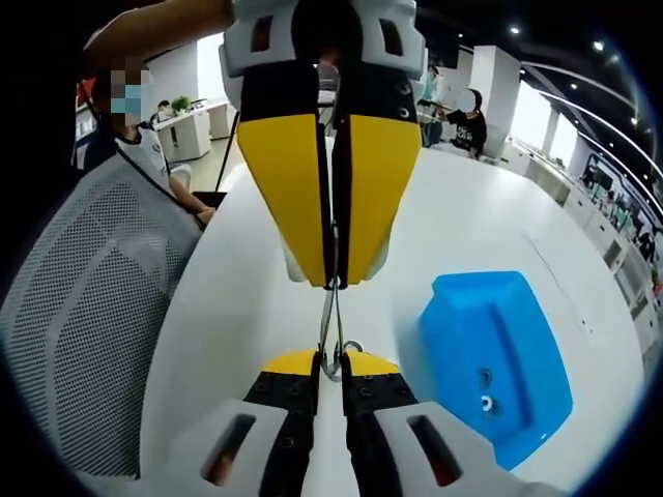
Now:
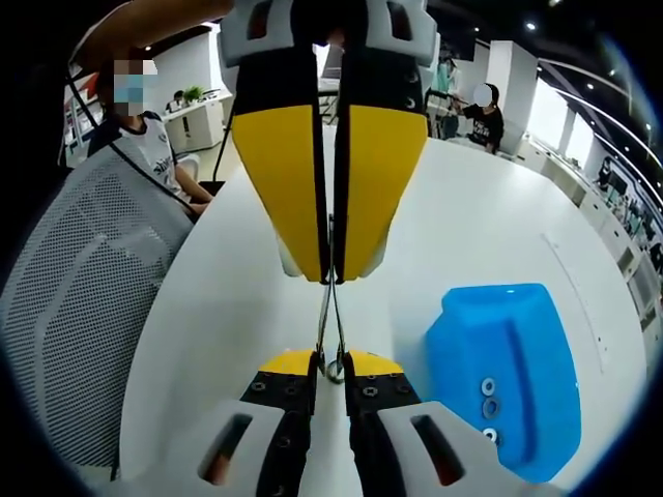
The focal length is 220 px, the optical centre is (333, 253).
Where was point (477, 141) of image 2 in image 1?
[460, 146]
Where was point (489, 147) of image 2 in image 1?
[472, 152]
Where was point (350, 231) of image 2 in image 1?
moved
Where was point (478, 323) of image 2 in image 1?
[465, 308]
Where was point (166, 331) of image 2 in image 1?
[184, 331]
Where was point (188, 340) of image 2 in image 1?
[207, 337]
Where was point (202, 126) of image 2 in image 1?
[190, 136]
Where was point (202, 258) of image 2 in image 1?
[214, 262]
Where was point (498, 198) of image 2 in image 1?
[481, 200]
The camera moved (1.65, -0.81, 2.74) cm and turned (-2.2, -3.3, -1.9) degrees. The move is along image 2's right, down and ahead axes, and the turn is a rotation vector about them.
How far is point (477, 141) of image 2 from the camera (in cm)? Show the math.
In image 1: (460, 146)
Lens distortion: too large to triangulate
Depth by eye ~ 154.4 cm
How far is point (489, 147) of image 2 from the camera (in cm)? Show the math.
In image 1: (472, 152)
Lens distortion: too large to triangulate
Depth by eye ~ 146.2 cm
